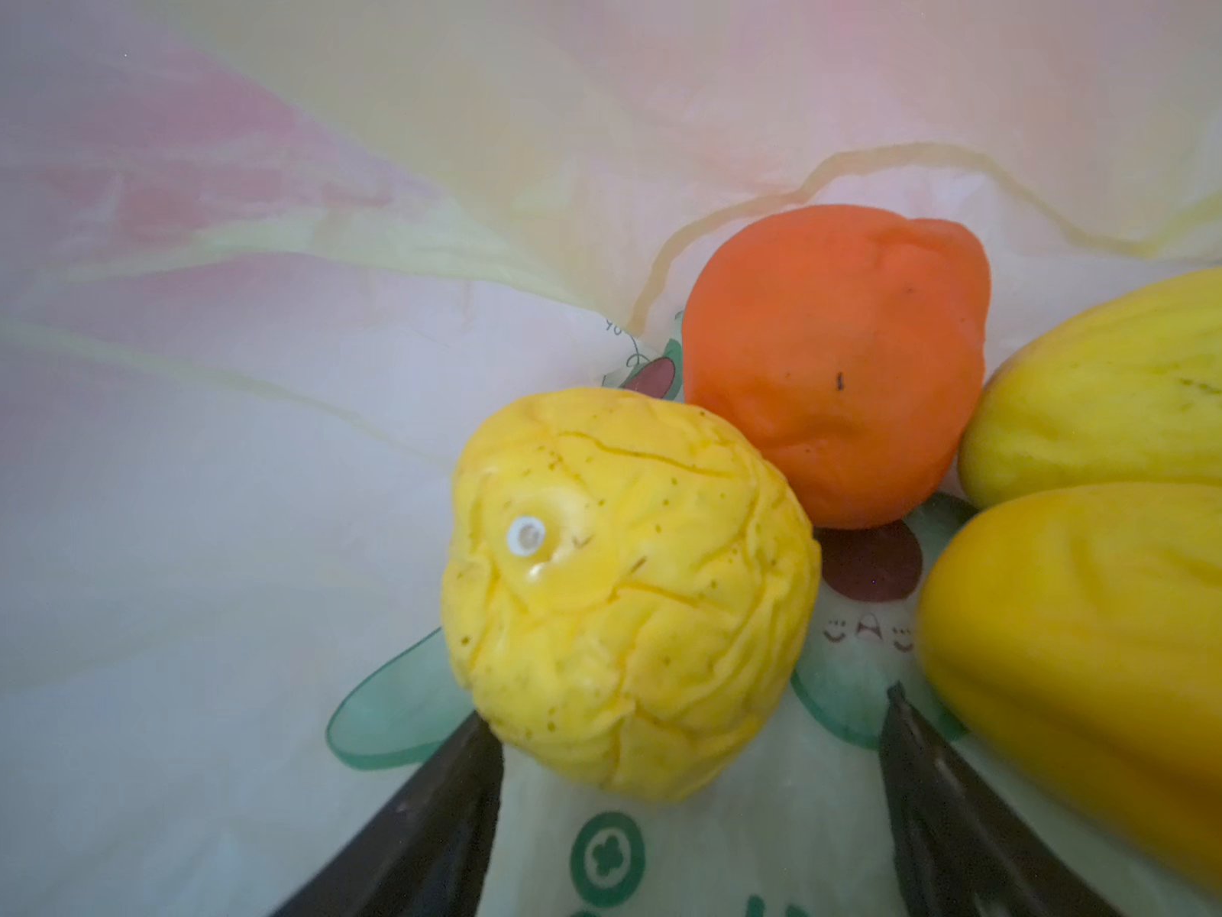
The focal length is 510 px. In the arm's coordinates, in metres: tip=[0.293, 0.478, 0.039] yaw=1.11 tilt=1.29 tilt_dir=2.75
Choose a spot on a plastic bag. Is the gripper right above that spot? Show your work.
Plastic bag: pixel (187, 596)
Spot straight below the gripper: (682, 729)
Offset right in the image ≈ -0.189 m
Offset up in the image ≈ 0.065 m
Image right, in the arm's axes = (cos(yaw), sin(yaw)) = (cos(1.11), sin(1.11)) = (0.445, 0.896)
Image up, in the arm's axes = (-sin(yaw), cos(yaw)) = (-0.896, 0.445)
Move = offset right × image right + offset up × image up = -0.189 × (0.445, 0.896) + 0.065 × (-0.896, 0.445) = (-0.142, -0.140) m
New position = tip + move = (0.293, 0.478) + (-0.142, -0.140) = (0.151, 0.338) m
Distance to move = √((-0.142)² + (-0.140)²) = 0.199 m
Lined up (within 0.02 m)? 0.199 ≥ 0.02, so no
